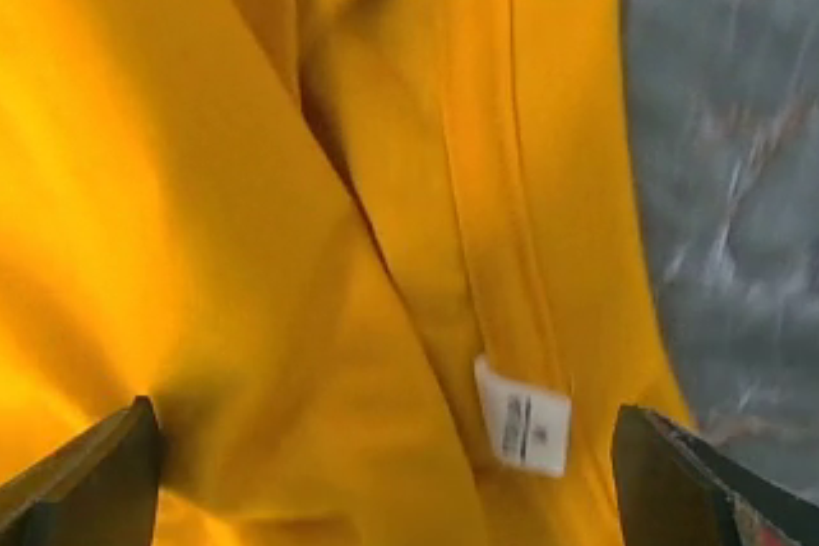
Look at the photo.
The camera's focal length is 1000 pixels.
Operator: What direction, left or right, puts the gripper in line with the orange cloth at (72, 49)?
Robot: Left.
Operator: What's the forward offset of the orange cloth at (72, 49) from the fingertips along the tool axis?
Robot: 2.5 cm.
